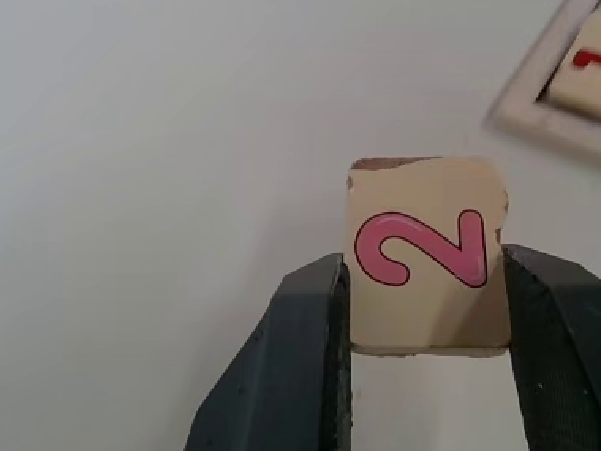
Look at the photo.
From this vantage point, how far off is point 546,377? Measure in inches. Approximately 3.0 in.
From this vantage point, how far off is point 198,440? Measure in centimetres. Approximately 6.7 cm.
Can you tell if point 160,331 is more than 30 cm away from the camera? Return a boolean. False
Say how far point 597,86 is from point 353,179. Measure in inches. Approximately 3.6 in.
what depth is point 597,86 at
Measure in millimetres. Approximately 156 mm.
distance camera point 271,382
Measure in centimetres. Approximately 6.9 cm.
